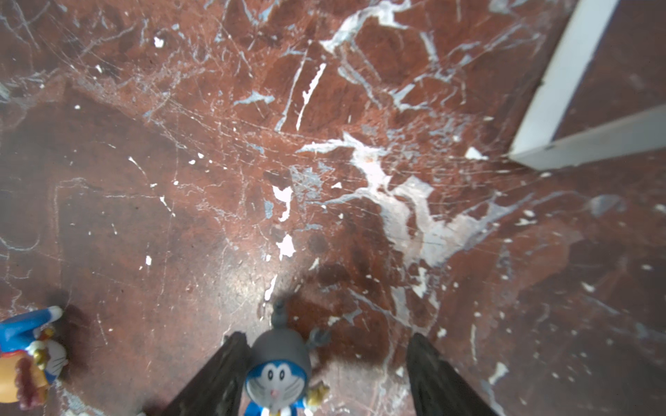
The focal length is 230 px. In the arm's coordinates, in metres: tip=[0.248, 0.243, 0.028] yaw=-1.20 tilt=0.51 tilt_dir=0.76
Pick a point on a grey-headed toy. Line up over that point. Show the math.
Grey-headed toy: at (279, 354)
Spot straight below the gripper: (330, 318)
Offset right in the picture ≈ -0.018 m
Offset up in the picture ≈ -0.005 m
Picture right, in the arm's axes = (cos(yaw), sin(yaw)) = (cos(-1.20), sin(-1.20)) = (0.362, -0.932)
Picture up, in the arm's axes = (-sin(yaw), cos(yaw)) = (0.932, 0.362)
Move = offset right × picture right + offset up × picture up = -0.018 × (0.362, -0.932) + (-0.005) × (0.932, 0.362) = (-0.011, 0.015) m
Goal = tip + move = (0.248, 0.243) + (-0.011, 0.015) = (0.237, 0.258) m
Length of the move = √((-0.011)² + 0.015²) = 0.019 m
Already lined up (within 0.02 m)? 0.019 < 0.02, so yes
